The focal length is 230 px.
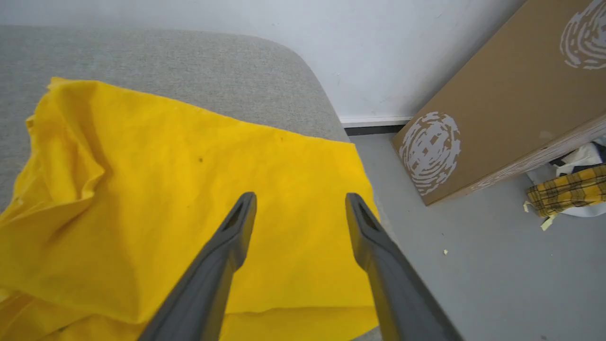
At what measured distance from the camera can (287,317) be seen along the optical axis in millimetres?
147

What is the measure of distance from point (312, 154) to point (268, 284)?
0.116 m

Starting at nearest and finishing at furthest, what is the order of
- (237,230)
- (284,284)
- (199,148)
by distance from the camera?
(237,230) < (284,284) < (199,148)

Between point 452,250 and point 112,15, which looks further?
point 452,250

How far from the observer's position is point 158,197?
15.4 centimetres

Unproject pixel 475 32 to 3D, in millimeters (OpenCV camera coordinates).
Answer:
(389, -306, 504)

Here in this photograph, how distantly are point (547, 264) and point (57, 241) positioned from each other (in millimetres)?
1226

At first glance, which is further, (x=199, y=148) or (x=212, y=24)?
(x=212, y=24)

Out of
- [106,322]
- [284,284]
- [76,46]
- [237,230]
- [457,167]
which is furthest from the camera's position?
[457,167]

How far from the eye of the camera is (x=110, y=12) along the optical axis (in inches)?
11.81

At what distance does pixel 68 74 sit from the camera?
0.603ft

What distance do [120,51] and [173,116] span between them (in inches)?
4.21

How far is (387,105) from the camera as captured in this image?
67.5 centimetres

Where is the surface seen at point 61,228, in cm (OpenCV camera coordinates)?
(-13.6, 3.4, 12.6)

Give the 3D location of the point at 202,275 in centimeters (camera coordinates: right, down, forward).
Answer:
(-2.9, 3.1, 6.6)

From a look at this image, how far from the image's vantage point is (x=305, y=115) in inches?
9.78

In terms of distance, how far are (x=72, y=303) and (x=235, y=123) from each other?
5.98 inches

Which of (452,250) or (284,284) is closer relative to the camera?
(284,284)

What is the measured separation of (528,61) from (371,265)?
23.31 inches

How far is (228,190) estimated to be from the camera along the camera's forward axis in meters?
0.174

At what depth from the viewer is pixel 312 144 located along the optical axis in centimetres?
22.3

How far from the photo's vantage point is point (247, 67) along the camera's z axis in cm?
25.8

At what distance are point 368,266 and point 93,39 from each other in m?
0.307
